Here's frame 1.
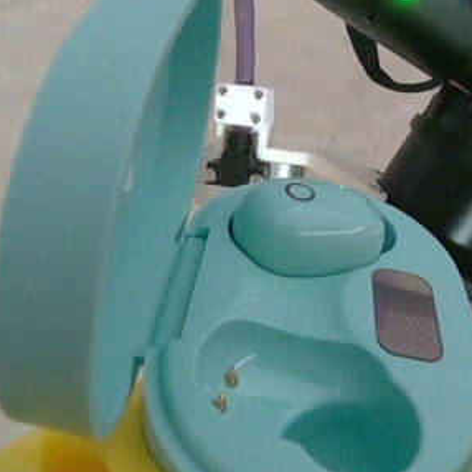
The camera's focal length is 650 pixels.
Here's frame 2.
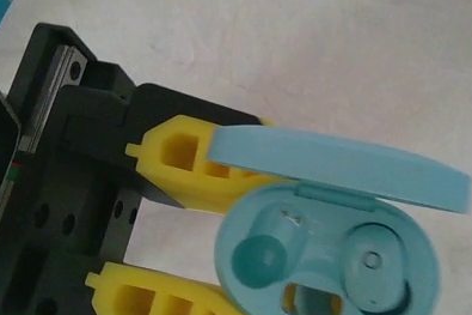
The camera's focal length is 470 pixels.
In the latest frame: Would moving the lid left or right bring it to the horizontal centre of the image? left
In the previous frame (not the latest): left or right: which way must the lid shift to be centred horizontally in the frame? right
